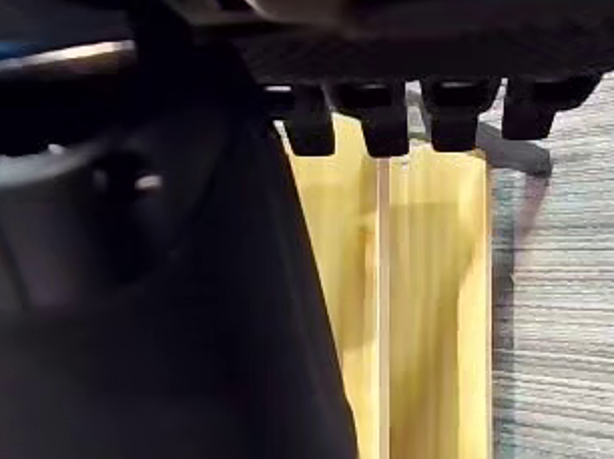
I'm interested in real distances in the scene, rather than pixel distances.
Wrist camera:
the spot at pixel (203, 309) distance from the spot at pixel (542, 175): 60.4 cm
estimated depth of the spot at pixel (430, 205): 55.2 cm
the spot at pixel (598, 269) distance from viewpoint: 55.4 cm
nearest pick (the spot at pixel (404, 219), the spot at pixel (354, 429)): the spot at pixel (354, 429)
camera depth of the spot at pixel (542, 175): 59.4 cm
